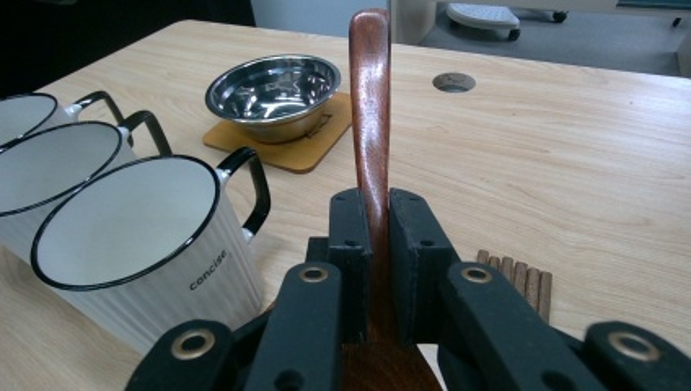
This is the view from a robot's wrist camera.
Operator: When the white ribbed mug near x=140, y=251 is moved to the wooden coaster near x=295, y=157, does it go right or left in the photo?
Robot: right
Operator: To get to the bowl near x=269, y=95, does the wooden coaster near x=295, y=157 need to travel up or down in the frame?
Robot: up
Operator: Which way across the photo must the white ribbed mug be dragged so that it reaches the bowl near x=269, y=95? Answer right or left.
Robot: right
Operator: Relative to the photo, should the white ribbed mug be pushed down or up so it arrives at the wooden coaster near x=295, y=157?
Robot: up
